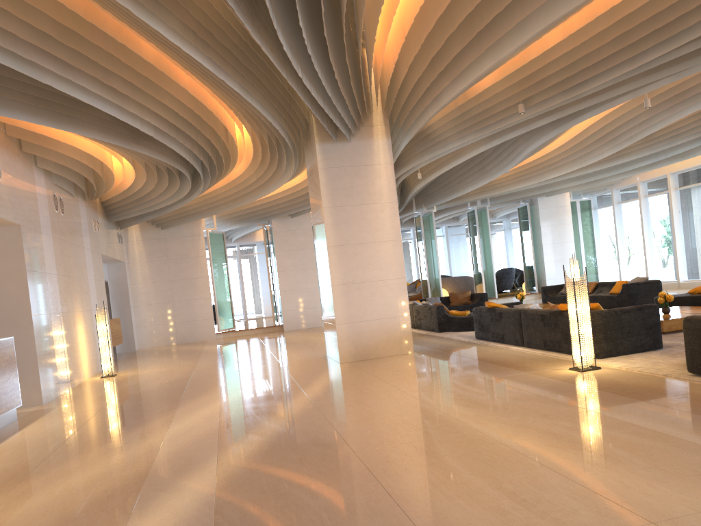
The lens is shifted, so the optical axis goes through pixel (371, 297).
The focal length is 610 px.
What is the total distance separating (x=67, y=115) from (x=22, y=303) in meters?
2.90

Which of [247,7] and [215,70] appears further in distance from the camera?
[215,70]

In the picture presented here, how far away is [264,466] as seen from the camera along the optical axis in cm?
440

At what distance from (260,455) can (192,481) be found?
25.0 inches

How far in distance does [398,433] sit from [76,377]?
7962mm

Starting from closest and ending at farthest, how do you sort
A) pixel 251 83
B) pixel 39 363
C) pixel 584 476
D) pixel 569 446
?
pixel 584 476
pixel 569 446
pixel 251 83
pixel 39 363

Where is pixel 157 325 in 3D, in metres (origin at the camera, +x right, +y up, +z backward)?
(-6.51, -0.84, -18.43)

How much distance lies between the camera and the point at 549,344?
8.37 meters

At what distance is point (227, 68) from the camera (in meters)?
6.34

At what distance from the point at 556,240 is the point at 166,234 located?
42.7ft

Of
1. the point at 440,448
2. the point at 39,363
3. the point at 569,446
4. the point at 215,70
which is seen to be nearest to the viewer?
the point at 569,446

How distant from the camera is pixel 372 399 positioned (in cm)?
645

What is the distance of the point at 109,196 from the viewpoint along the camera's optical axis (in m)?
14.5

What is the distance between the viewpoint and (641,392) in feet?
17.7

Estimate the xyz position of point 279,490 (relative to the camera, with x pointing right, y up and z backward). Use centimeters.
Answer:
(-58, -121, -383)

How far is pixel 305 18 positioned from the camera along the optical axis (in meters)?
6.05

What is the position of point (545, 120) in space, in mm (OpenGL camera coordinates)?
(2846, 2901, -9944)

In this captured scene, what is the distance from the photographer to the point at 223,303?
63.4ft

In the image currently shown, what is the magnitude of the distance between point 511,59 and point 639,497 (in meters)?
6.60

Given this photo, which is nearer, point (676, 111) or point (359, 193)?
point (359, 193)

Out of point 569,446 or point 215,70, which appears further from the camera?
point 215,70

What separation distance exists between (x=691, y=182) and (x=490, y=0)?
1440 cm

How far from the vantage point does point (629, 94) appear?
8996 mm
